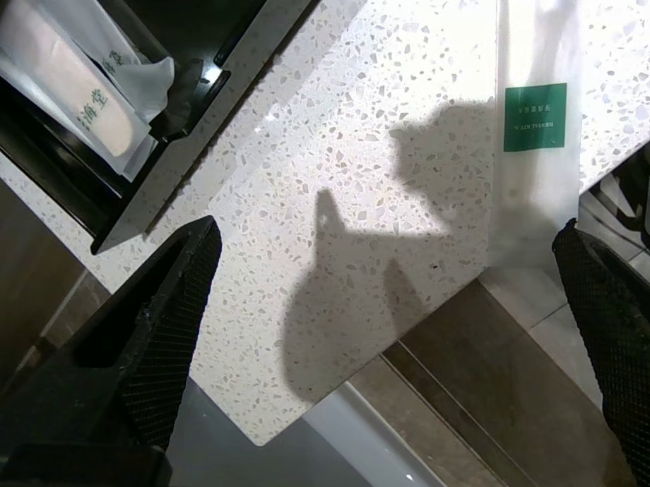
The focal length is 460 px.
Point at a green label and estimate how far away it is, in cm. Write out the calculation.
Pixel: (533, 120)
Edges: (535, 86), (535, 148)
Apparent size = 148 - 86 = 62 px
Physical size ≈ 2.7 cm
Depth = focal length × physical size / apparent size = 460 × 2.7 / 62 = 20.0 cm
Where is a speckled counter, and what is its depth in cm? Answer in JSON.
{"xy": [336, 177], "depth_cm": 25.0}
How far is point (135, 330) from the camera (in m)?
0.081
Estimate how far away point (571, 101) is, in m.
0.204
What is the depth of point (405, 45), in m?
0.221
